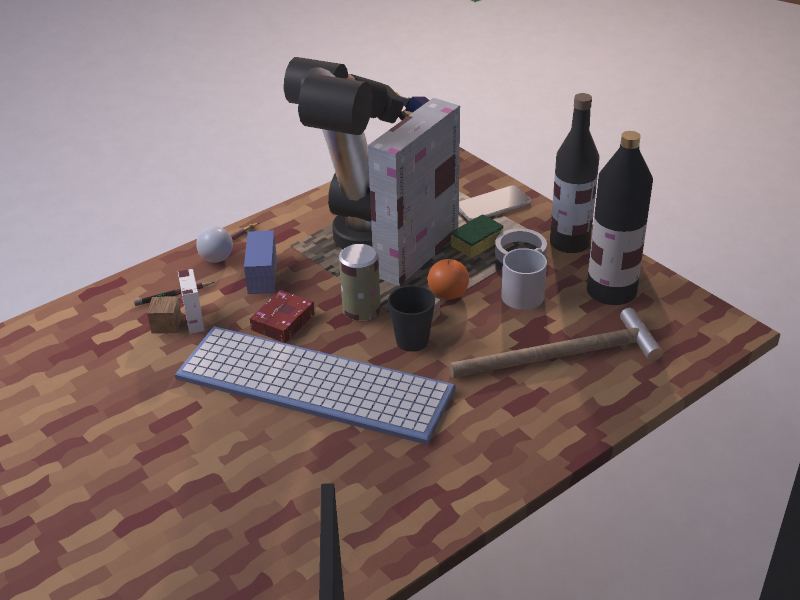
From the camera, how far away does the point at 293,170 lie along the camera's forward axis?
140.39 inches

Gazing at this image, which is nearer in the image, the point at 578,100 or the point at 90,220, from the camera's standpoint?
the point at 578,100

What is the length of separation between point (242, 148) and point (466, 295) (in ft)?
6.395

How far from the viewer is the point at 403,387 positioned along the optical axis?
5.613 feet

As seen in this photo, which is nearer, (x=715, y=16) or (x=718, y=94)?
(x=718, y=94)

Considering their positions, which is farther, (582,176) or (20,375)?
(582,176)

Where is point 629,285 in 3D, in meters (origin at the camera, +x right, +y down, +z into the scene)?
(0.395, -0.025, 1.868)

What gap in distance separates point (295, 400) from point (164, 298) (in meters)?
0.330

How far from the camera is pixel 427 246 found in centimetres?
197.8

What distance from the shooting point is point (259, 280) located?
6.292ft

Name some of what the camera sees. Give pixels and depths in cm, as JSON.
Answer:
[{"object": "bottle", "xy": [575, 183], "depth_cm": 191.9}, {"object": "cup", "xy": [411, 316], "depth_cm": 174.3}]

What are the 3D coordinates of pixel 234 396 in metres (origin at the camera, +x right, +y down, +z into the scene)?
(-0.263, 0.154, 1.728)

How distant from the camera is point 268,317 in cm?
183.8

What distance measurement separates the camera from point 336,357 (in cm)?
177.5

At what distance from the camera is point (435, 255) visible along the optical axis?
201.4 cm

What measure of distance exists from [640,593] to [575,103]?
3.377 feet

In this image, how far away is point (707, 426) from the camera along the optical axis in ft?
8.540

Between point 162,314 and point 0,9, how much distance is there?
132.43 inches
